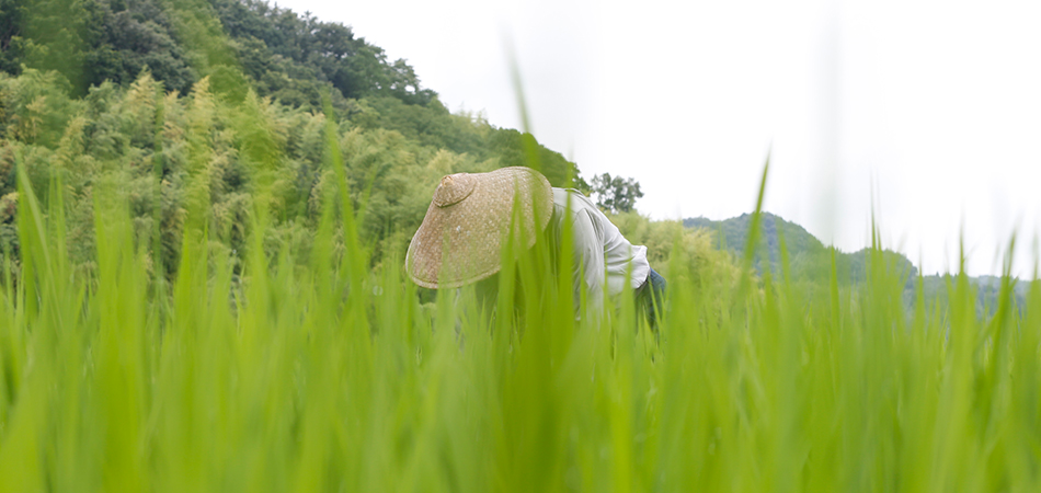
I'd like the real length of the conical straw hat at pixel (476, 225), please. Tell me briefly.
Around 0.42 m long.
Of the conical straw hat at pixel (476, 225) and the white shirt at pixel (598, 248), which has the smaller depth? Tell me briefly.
The conical straw hat is closest.
